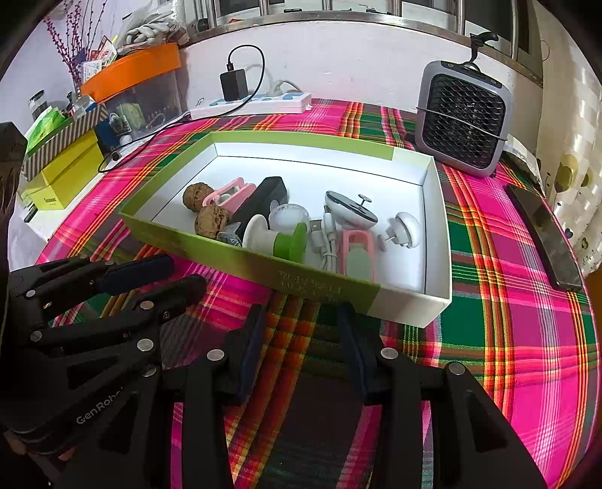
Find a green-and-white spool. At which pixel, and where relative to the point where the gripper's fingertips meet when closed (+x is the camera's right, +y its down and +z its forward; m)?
(278, 237), offset (-0.013, -0.045, 0.002)

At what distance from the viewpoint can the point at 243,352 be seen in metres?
0.080

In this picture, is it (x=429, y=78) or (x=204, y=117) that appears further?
(x=204, y=117)

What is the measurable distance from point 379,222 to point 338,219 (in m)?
0.039

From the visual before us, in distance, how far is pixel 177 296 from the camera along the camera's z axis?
0.113 metres

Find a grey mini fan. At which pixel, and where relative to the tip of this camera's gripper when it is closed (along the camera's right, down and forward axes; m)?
[465,116], offset (0.186, -0.189, 0.047)

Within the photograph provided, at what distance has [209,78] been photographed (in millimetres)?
434

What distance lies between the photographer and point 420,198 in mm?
187

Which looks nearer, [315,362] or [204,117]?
[315,362]

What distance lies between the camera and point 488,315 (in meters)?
0.115

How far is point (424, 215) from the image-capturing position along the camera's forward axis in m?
0.173

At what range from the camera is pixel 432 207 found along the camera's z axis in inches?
6.11

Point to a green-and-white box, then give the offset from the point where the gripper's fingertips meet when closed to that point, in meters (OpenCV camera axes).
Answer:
(437, 301), offset (0.063, -0.014, -0.037)

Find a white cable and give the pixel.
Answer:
(329, 239)

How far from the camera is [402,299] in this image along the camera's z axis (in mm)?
100

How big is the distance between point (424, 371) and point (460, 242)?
0.134 m

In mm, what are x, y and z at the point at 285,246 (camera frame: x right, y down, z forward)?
(-8, -3, 127)

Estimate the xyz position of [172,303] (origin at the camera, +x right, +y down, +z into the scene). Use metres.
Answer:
(-0.067, 0.027, 0.108)

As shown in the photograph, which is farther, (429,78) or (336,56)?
(336,56)

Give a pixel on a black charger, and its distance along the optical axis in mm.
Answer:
(234, 85), 356 mm

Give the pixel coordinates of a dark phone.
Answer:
[542, 237]

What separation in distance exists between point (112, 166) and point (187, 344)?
42.2 cm

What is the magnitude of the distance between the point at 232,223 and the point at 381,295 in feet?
0.319
